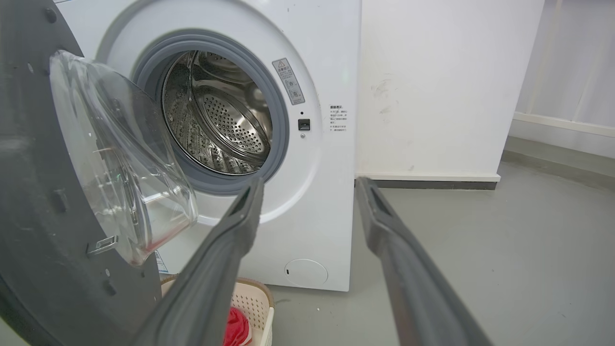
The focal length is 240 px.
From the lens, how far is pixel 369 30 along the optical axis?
0.853 meters

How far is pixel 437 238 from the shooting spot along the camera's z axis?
827mm

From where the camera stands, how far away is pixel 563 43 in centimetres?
105.3

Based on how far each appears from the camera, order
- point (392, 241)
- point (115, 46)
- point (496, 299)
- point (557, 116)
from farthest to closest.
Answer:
point (557, 116)
point (496, 299)
point (115, 46)
point (392, 241)

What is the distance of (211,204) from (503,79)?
1.091 meters

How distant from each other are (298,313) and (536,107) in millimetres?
1573

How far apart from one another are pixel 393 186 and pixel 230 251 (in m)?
1.132

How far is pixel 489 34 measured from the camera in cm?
80.0

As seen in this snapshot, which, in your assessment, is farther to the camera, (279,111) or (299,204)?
(299,204)

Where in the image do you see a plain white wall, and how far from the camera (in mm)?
(432, 86), 907 mm

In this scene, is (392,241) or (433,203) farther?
(433,203)

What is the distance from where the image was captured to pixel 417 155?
1.039m

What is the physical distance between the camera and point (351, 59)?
377 millimetres

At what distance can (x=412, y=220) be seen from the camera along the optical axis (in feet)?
3.013

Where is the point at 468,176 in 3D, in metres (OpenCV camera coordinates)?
(0.731, 0.026, 1.043)

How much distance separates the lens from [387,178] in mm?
1102

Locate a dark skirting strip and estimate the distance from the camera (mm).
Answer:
(427, 184), 1090 mm

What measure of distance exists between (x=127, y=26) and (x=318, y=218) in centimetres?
52.7

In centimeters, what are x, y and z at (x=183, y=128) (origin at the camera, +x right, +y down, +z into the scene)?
(-39.5, -14.0, 78.0)
